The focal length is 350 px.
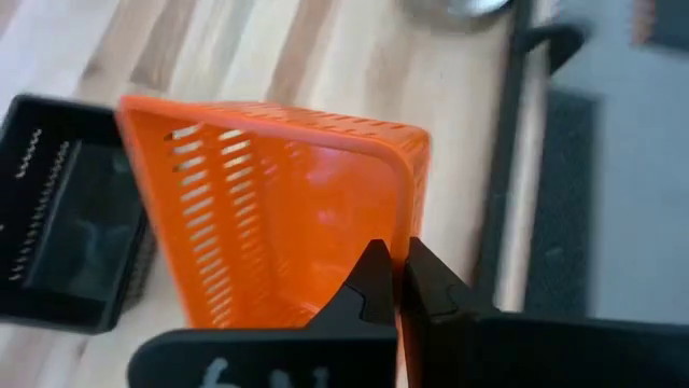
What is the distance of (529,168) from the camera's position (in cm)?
38.7

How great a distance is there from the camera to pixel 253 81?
358mm

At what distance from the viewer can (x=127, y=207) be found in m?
0.307

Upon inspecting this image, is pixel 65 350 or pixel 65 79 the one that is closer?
pixel 65 350

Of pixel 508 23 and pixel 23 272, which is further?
pixel 508 23

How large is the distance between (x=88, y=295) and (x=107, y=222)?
2.42 inches

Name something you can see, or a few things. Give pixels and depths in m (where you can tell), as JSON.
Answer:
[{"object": "orange basket", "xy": [291, 216]}, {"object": "black basket", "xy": [65, 244], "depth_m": 0.294}]

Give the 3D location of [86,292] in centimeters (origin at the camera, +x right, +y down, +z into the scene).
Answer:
(-21.4, 8.0, 28.5)

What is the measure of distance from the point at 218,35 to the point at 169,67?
6.1cm

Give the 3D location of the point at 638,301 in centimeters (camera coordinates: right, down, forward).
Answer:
(31.6, 11.4, 37.4)

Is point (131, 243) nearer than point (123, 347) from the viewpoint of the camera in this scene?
Yes

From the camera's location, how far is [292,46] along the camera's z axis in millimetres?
373

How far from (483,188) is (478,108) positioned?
0.300 ft

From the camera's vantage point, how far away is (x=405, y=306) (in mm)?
76

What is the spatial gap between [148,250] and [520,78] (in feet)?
1.411

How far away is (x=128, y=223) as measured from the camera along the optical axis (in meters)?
0.304

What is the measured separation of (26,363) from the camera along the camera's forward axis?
0.904 ft

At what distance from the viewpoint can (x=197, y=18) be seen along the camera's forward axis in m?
0.369
